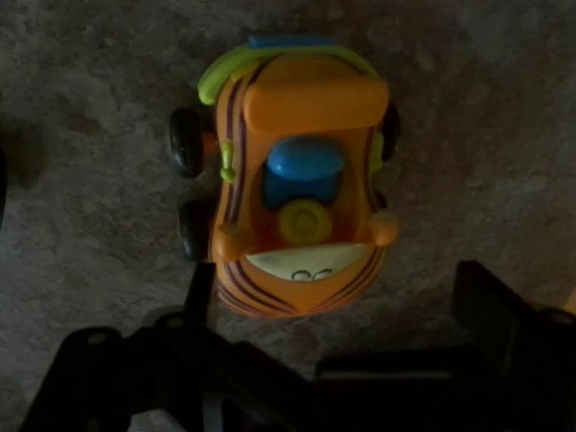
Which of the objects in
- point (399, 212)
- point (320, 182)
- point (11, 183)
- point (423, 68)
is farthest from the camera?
point (399, 212)

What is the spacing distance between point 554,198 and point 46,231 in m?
0.270

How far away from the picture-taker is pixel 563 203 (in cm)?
26.2

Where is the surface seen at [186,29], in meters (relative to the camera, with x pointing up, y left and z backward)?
(0.076, 0.041, -0.177)

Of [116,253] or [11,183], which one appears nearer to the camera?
[11,183]

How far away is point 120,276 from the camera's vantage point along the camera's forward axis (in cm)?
21.9

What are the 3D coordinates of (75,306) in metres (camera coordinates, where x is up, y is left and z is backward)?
(-0.047, 0.110, -0.221)

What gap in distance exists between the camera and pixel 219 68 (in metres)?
0.156

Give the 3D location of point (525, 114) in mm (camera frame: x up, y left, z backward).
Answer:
(51, -119, -231)

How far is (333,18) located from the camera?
0.621 ft

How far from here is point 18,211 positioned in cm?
19.3

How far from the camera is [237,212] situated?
0.511 feet

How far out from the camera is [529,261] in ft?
0.906

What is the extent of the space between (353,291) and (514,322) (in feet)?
0.205

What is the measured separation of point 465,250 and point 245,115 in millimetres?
175

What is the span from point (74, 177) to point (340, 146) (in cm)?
12.0

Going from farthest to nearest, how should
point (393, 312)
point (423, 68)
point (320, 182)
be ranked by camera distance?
point (393, 312), point (423, 68), point (320, 182)

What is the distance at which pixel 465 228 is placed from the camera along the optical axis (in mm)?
255

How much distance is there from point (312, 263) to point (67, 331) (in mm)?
149

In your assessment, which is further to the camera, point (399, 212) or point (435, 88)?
point (399, 212)

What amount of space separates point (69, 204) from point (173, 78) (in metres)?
0.076

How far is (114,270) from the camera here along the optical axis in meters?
0.217

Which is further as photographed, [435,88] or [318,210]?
[435,88]
